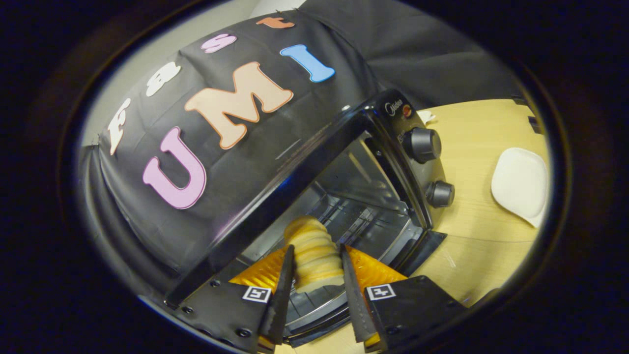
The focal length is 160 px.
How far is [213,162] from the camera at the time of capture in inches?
19.51

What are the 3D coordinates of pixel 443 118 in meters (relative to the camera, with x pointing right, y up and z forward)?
(0.385, 0.228, 0.335)

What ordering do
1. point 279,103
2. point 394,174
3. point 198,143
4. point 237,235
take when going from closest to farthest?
point 237,235, point 394,174, point 198,143, point 279,103

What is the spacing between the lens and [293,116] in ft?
1.894

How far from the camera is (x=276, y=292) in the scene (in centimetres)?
6.5

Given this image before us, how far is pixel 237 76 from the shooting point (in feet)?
1.493

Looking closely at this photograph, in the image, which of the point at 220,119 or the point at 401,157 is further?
the point at 220,119

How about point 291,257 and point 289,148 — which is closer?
point 291,257

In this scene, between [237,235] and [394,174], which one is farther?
[394,174]

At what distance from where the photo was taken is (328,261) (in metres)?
0.108

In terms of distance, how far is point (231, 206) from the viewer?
544 millimetres

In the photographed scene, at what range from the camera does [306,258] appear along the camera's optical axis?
11.2cm

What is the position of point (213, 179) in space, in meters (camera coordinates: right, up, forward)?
(-0.384, 0.016, 0.505)

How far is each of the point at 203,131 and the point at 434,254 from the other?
736mm

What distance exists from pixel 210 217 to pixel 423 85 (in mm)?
1253

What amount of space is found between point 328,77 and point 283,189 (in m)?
0.770

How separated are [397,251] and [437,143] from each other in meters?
0.144

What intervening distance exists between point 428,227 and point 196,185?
0.678 m

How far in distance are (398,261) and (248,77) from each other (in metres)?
0.781

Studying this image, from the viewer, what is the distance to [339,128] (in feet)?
0.334

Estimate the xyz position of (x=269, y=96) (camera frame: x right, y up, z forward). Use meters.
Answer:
(-0.190, 0.391, 0.527)

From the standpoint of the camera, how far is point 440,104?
58.7 centimetres

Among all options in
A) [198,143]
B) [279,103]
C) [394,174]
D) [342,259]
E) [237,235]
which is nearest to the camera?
[237,235]
